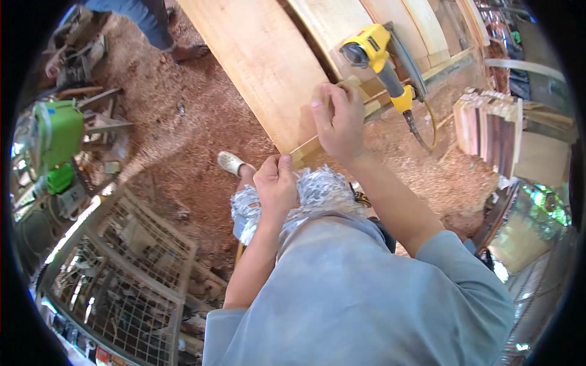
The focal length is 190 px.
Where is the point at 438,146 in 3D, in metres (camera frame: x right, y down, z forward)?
(1.456, -0.391, 1.506)

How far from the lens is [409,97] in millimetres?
331

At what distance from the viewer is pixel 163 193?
1.098 meters

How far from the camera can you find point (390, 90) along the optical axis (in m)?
0.322

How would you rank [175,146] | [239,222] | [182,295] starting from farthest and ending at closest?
[175,146]
[182,295]
[239,222]

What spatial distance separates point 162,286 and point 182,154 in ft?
2.675

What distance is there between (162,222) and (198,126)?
27.12 inches

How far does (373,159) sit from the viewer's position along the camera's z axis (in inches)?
13.05

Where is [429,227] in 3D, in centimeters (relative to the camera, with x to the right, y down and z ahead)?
(24.2, 7.9, 27.6)

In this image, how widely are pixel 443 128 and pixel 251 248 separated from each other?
6.806ft

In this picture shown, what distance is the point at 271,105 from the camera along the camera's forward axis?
0.308 metres

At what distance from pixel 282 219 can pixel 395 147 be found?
4.723 feet

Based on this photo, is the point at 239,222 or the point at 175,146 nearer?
the point at 239,222

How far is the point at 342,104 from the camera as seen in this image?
29.1 centimetres

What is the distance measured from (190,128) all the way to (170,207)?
0.608 meters

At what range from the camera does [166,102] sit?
2.892 ft

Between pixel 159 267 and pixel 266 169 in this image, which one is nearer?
pixel 266 169

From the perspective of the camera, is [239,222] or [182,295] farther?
[182,295]

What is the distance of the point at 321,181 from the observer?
699 millimetres

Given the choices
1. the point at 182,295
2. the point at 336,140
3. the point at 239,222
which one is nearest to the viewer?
the point at 336,140

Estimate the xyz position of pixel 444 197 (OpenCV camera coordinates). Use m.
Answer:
(1.770, 0.156, 1.760)

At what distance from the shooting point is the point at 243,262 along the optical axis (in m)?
0.336

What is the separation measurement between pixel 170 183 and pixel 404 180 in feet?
6.535
